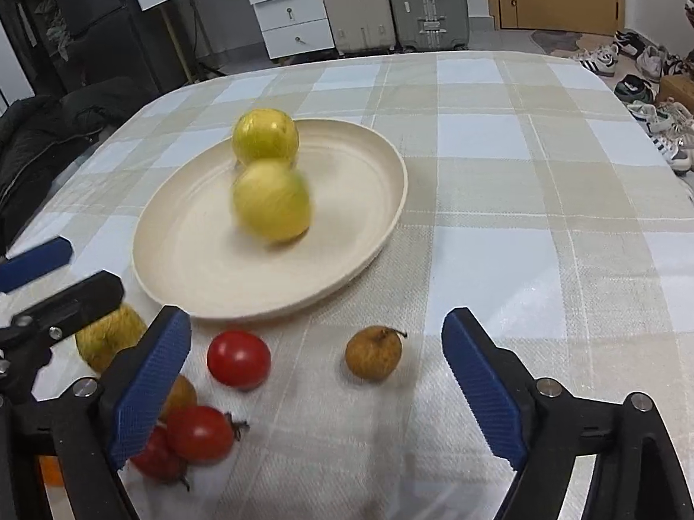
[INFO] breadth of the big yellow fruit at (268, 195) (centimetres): 4.8
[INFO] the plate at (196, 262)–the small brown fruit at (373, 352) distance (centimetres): 14.5
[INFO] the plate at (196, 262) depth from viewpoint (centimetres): 24.0
